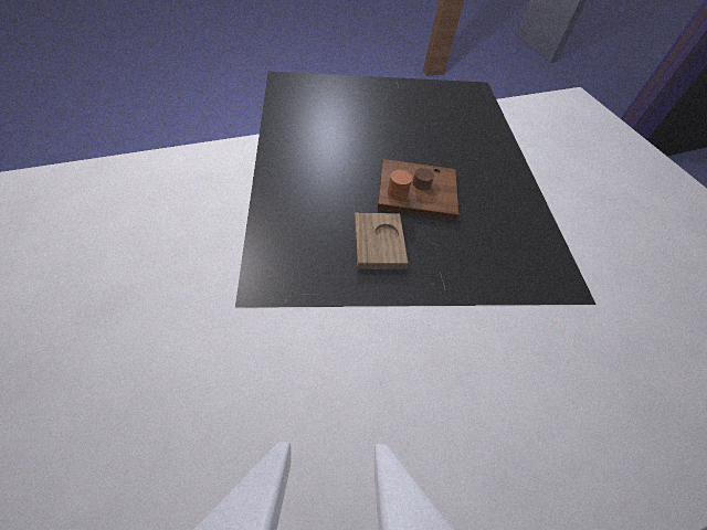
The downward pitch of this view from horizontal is 53°.
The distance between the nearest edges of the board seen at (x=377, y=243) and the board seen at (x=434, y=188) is 1.3 cm.
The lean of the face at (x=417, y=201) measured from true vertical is 90°.
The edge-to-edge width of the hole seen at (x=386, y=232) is 2.6 cm.
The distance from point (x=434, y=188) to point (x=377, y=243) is 12.1 cm.
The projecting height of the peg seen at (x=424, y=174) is 1.5 cm.
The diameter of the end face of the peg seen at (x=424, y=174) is 2.4 cm.
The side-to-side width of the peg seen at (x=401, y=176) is 2.5 cm.
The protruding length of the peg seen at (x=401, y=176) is 2.5 cm.
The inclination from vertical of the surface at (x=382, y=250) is 90°.
